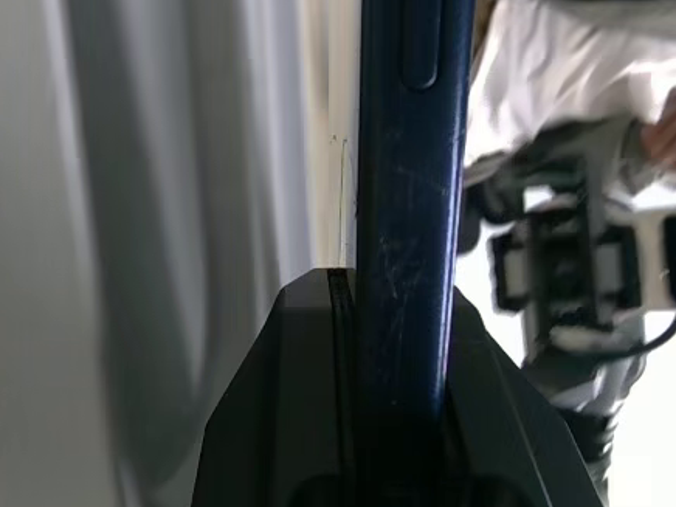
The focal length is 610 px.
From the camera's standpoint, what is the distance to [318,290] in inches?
3.26

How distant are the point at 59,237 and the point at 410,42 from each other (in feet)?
0.159

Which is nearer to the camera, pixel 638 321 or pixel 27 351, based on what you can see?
pixel 27 351

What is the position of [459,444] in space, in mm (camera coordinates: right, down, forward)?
(12, 19, 62)

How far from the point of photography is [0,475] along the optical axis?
0.073m

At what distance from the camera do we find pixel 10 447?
73 millimetres

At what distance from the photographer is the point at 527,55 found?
94.7 cm

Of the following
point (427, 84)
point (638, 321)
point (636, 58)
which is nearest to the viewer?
point (427, 84)

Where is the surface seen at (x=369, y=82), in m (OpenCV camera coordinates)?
(0.003, -0.017, 0.059)

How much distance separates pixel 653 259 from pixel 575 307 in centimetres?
3.9

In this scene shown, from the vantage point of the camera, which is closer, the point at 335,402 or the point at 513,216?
the point at 335,402

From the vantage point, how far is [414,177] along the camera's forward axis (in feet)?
0.197

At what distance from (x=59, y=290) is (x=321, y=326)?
3.3cm

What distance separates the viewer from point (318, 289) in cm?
8.3

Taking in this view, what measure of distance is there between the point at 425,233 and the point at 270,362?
2.5 centimetres

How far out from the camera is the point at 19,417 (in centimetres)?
7.2

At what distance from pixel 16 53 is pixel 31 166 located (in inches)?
0.53

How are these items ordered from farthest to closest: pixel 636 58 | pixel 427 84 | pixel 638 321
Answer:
1. pixel 636 58
2. pixel 638 321
3. pixel 427 84

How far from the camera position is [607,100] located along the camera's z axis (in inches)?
38.58

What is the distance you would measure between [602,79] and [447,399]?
102.1cm

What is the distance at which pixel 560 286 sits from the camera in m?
0.276

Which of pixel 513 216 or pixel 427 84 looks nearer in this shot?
pixel 427 84

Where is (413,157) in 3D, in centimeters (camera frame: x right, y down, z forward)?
(0.7, -0.9, 6.0)
